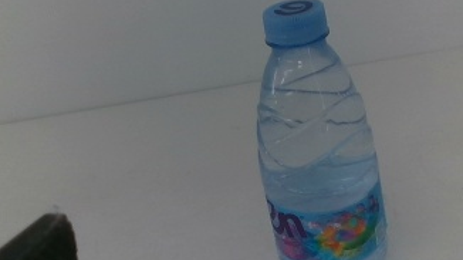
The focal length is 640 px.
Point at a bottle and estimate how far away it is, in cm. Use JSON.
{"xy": [316, 145], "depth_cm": 33.2}
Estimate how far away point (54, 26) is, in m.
0.64
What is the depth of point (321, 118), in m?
0.33
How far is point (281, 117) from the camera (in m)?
0.33
